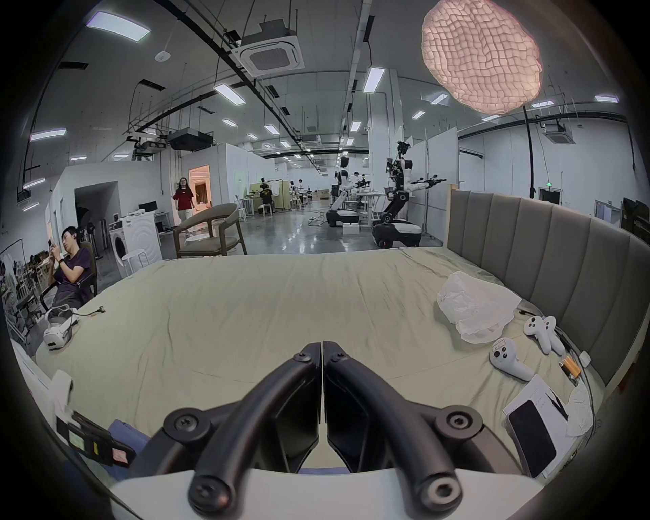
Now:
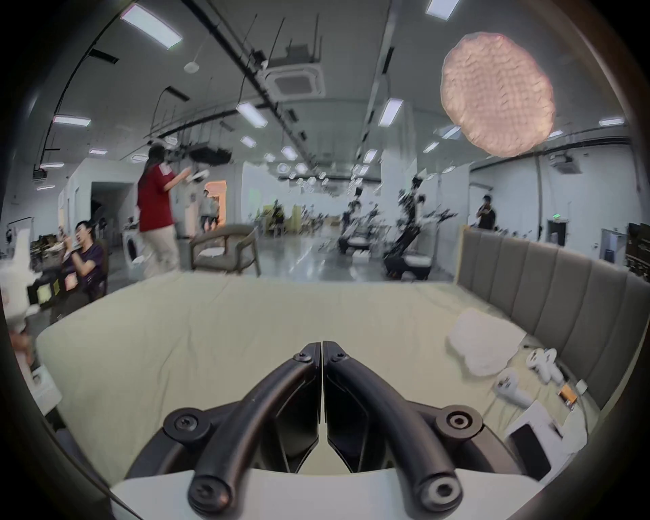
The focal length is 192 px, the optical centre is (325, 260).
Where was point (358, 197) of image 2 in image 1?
[344, 168]
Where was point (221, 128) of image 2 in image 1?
[200, 112]
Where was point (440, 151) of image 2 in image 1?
[428, 118]
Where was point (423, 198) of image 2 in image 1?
[410, 164]
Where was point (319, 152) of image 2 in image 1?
[303, 126]
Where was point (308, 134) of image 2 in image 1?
[290, 109]
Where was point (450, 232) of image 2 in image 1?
[439, 199]
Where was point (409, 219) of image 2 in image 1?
[397, 186]
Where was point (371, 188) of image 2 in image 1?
[359, 159]
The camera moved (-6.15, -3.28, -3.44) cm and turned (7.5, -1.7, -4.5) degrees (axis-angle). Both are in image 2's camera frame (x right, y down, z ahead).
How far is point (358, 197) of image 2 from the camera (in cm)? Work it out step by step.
Same point in image 1: (344, 168)
Lens distortion: too large to triangulate
Depth by eye ≈ 402.0 cm
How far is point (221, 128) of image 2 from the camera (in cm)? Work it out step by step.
Same point in image 1: (200, 112)
Lens distortion: too large to triangulate
Depth by eye ≈ 549.8 cm
